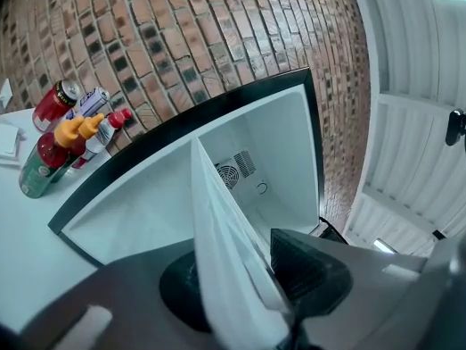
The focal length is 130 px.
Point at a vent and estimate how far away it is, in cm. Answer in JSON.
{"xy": [247, 168], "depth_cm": 42.7}
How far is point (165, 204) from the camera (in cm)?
34.9
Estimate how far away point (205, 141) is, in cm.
33.5
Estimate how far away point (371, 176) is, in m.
1.701
